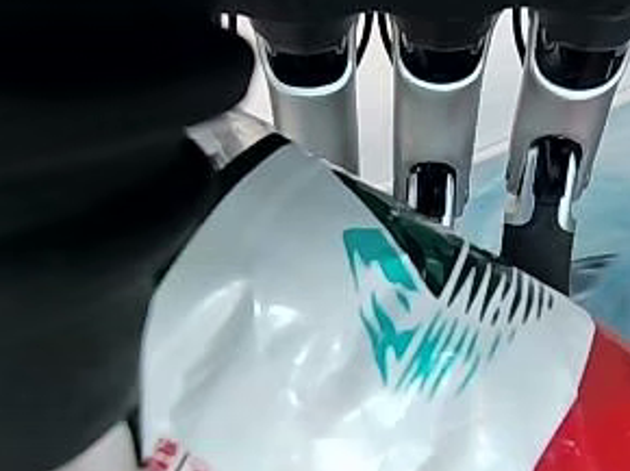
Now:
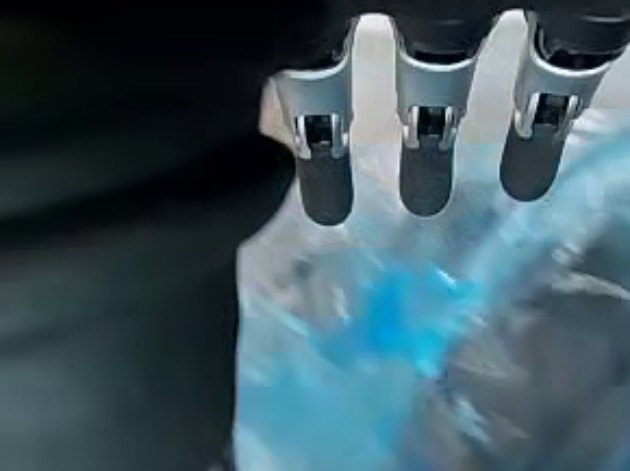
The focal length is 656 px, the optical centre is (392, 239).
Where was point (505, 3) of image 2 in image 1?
on the gripper
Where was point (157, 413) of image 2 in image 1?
on the gripper
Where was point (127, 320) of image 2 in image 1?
on the gripper
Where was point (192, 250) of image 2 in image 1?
on the gripper
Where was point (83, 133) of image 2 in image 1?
on the gripper
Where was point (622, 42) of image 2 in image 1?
on the gripper
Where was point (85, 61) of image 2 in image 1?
on the gripper
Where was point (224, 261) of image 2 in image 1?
on the gripper
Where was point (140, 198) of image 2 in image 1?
on the gripper
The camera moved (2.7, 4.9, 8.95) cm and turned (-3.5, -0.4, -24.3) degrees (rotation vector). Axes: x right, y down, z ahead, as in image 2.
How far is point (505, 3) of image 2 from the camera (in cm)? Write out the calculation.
Same point in image 1: it moves with the camera, so can't triangulate
Estimated depth ≈ 6.7 cm
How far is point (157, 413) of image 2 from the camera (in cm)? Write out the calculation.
Same point in image 1: it moves with the camera, so can't triangulate
Estimated depth ≈ 6.2 cm
